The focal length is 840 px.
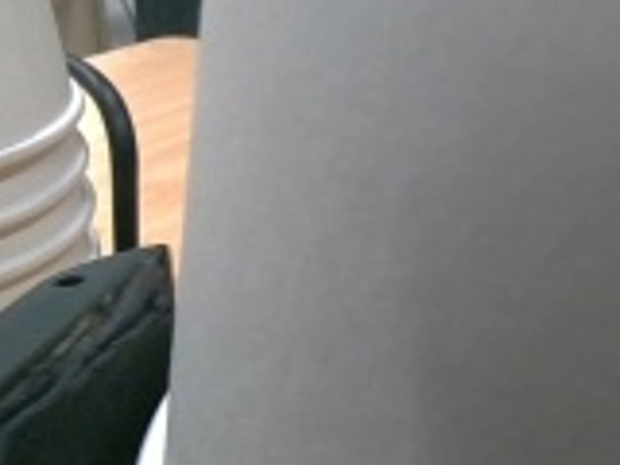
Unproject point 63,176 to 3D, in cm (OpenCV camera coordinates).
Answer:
(-5.7, -1.3, 22.2)

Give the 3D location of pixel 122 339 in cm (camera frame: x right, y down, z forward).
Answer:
(-1.7, 1.0, 8.4)

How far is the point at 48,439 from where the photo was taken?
0.246ft

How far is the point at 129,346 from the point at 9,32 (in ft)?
0.450

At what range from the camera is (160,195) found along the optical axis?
17.95 inches

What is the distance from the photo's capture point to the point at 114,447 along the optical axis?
0.270ft

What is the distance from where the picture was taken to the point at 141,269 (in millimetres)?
92

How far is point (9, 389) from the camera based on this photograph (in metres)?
0.075

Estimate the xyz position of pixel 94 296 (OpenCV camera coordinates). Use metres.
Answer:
(-0.020, 0.006, 0.087)

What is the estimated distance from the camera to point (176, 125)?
0.534m

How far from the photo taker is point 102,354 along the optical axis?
82mm

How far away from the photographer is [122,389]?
0.083 meters

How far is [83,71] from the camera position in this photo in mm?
237
